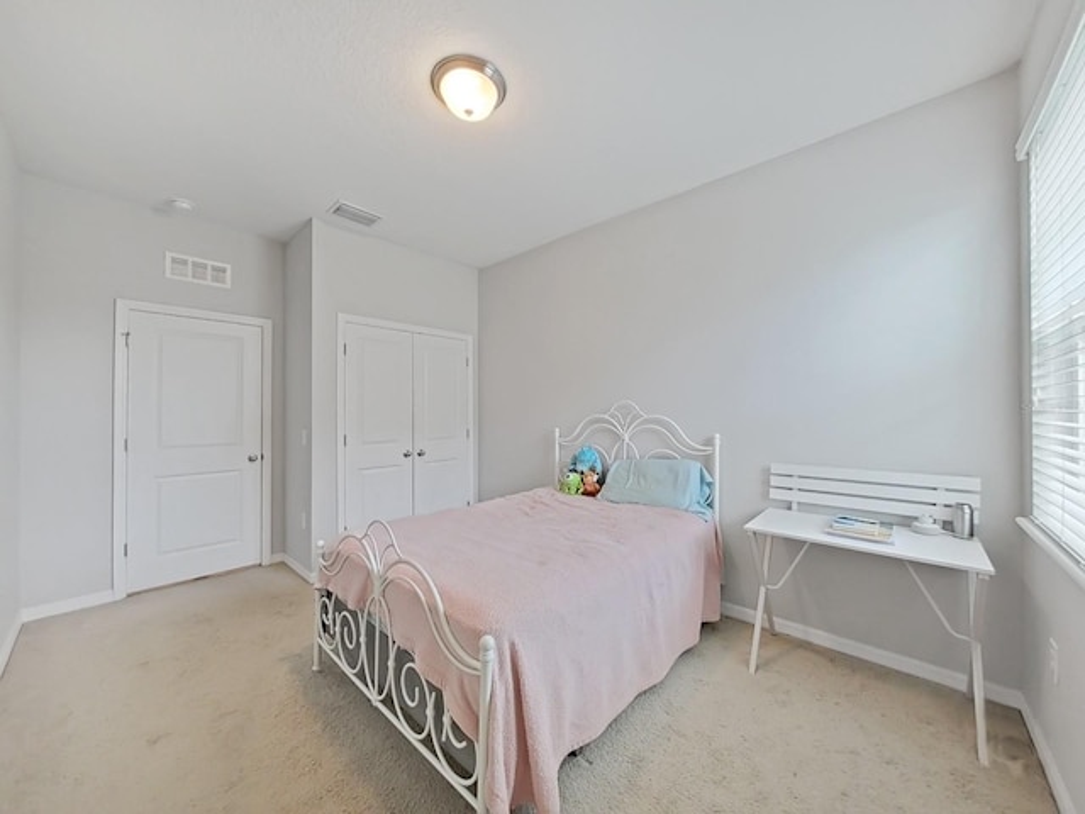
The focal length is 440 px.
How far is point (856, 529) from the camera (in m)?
1.994
